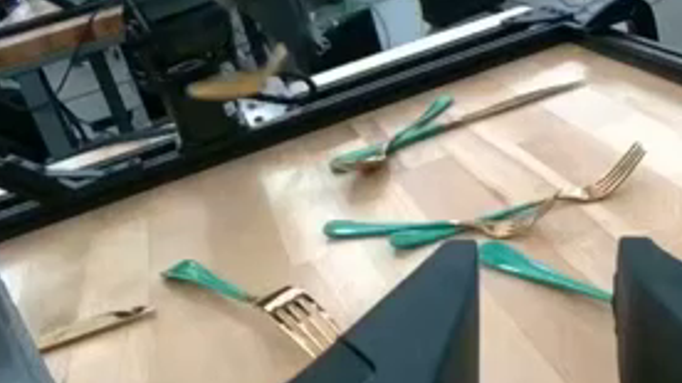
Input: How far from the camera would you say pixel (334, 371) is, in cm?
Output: 7.2 cm.
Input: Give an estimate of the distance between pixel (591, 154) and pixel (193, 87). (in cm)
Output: 35.3 cm.
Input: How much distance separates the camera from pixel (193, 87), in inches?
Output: 28.5 in.
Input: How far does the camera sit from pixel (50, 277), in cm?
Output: 64.1 cm.
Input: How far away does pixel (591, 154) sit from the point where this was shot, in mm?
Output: 551 mm.
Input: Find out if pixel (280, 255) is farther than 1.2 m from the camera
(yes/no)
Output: No.
